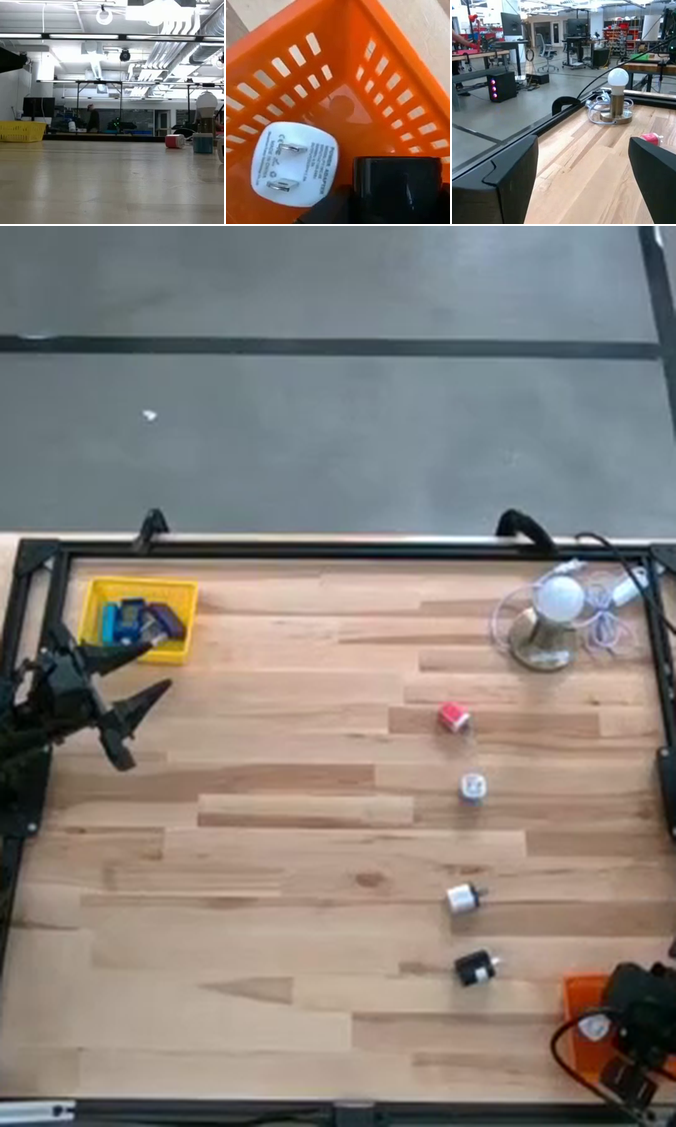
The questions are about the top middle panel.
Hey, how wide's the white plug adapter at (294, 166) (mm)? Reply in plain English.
To grasp the white plug adapter at (294, 166), the gripper must open about 30 millimetres.
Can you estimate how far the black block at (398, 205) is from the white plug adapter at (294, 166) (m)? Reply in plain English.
The estimated distance from the black block at (398, 205) to the white plug adapter at (294, 166) is 0.040 metres.
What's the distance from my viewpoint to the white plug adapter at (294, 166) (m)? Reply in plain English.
The white plug adapter at (294, 166) has a depth from the camera of 0.102 metres.
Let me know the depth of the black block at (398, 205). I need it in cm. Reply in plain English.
The black block at (398, 205) appears at a camera distance of 9.4 centimetres.
